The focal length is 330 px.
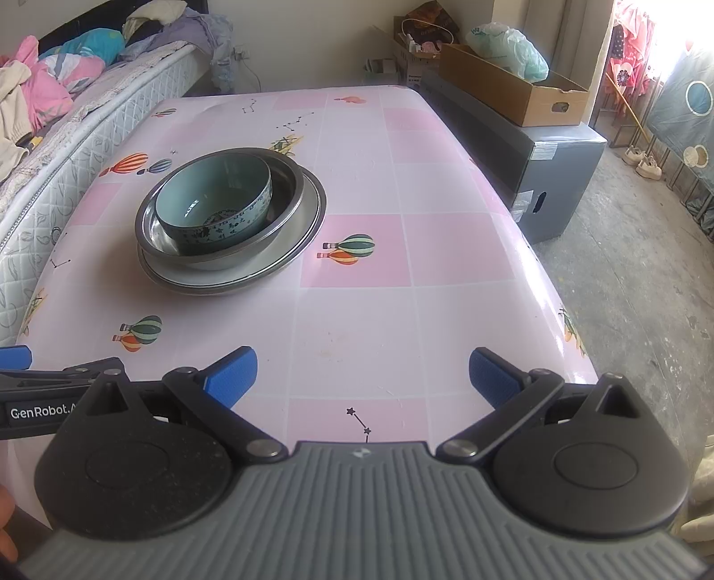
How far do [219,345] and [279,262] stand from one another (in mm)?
87

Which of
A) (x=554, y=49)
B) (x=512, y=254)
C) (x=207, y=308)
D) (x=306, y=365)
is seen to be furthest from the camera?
(x=554, y=49)

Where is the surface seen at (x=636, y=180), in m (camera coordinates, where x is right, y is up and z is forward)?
(1.607, 0.538, 1.404)

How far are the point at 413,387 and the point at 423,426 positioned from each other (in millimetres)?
32

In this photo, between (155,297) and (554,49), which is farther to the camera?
(554,49)

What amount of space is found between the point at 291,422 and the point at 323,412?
25 millimetres

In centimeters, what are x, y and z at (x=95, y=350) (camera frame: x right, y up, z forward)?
(-25.6, -7.5, 23.9)

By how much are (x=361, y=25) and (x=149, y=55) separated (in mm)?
1134

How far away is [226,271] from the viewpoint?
255 millimetres

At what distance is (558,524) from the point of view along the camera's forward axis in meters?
0.033

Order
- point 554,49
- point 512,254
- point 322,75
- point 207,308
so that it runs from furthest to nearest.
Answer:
point 322,75, point 554,49, point 512,254, point 207,308

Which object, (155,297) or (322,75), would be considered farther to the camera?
(322,75)

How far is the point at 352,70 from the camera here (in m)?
1.698

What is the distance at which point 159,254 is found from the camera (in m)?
0.239

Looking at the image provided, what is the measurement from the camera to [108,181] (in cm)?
40.9

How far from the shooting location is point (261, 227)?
0.914 ft

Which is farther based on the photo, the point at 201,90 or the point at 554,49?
the point at 201,90

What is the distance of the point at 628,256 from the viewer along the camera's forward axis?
1.017 m

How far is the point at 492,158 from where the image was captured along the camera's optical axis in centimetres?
83.0

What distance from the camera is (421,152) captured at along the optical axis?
447mm

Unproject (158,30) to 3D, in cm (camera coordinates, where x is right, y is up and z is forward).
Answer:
(-103.4, 123.6, 111.5)

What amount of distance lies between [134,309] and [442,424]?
0.294 m

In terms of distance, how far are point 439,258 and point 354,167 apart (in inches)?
7.03
